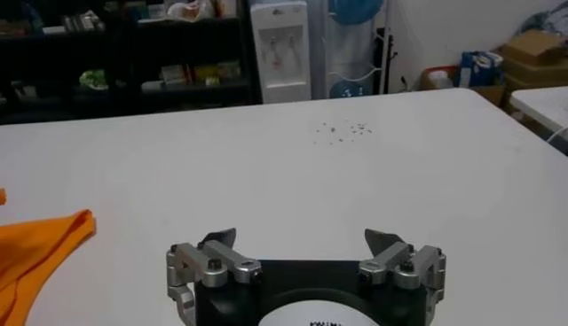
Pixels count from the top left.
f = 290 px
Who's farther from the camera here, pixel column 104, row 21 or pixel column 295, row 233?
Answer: Pixel column 104, row 21 is the farther one.
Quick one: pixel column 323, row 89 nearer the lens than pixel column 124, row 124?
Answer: No.
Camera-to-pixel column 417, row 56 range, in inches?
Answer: I'd say 79.2 in.
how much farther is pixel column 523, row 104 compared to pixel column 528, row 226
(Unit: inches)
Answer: Approximately 9.1 in.
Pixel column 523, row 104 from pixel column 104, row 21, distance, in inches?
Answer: Best guess: 60.3 in.
